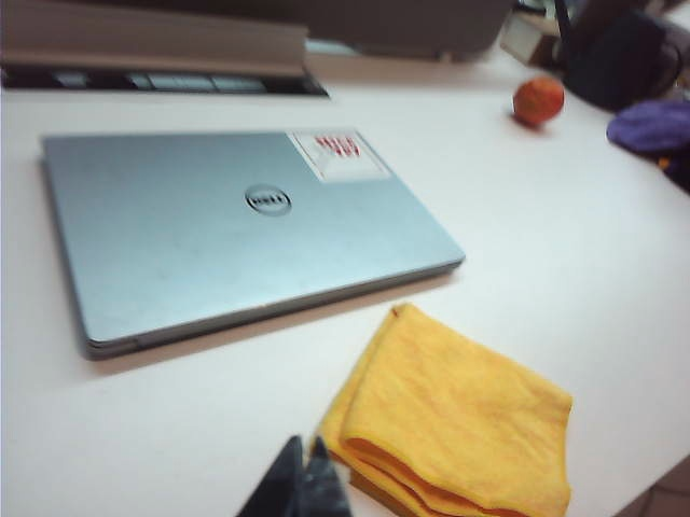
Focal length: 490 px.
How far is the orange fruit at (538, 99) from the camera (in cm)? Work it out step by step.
Physical span ≈ 6.6 cm
Opposite edges: (530, 81), (547, 119)
Apparent span = √((547 - 530)² + (119 - 81)²) = 42 px
Depth = focal length × physical span / apparent span = 490 × 6.6 / 42 = 77.0 cm
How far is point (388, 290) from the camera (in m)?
0.429
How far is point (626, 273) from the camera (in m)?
0.568
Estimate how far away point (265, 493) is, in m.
0.079
